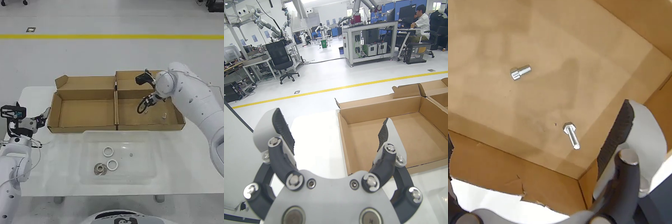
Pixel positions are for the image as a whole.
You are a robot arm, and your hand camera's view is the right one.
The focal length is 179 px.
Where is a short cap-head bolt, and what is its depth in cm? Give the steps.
Location: (520, 71)
Edges: (510, 75), (531, 69)
Apparent size = sqrt((531 - 510)^2 + (75 - 69)^2) = 22 px
Real size ≈ 2.3 cm
Depth = focal length * real size / apparent size = 179 * 2.3 / 22 = 18.7 cm
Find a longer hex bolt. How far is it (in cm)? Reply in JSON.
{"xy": [571, 134], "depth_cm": 21.4}
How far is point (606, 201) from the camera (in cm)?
6.7
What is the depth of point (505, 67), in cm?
19.4
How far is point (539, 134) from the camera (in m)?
0.24
